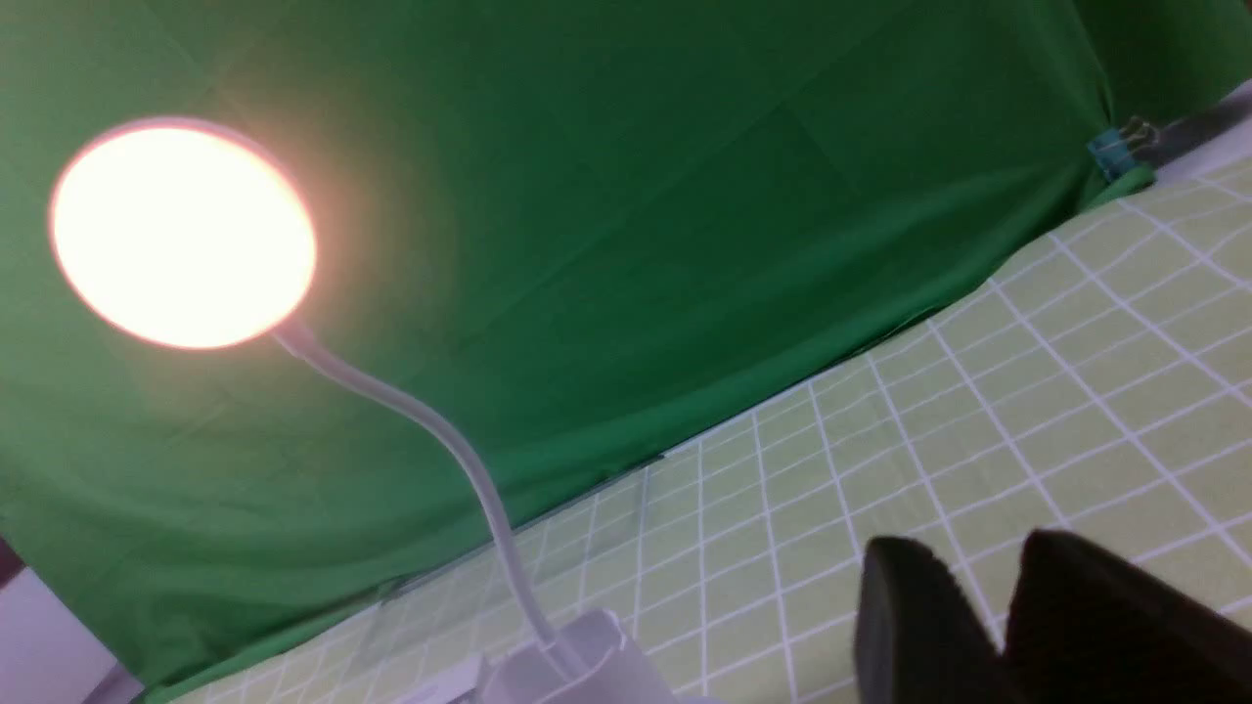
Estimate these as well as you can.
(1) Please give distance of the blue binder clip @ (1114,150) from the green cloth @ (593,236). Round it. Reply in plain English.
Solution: 15 inches or so.
